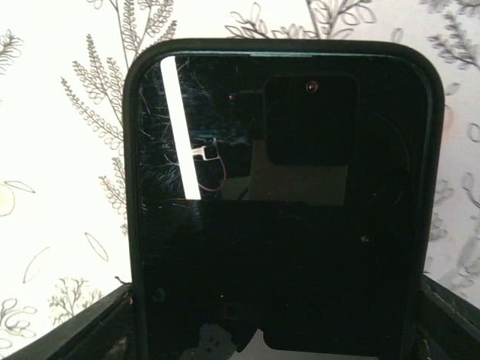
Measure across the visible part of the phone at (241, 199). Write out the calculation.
Physical span ≈ 7.9 cm
Endpoints: (127, 199), (433, 199)
Span in pixels = 433 - 127 = 306 px
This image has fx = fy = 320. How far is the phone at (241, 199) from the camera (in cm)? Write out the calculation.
Depth = focal length * physical span / span in pixels = 320 * 7.9 / 306 = 8.3 cm
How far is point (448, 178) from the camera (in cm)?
10.4
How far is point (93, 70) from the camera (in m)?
0.09
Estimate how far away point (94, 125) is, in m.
0.09
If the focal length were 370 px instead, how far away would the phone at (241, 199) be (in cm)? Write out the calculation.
Depth = focal length * physical span / span in pixels = 370 * 7.9 / 306 = 9.6 cm
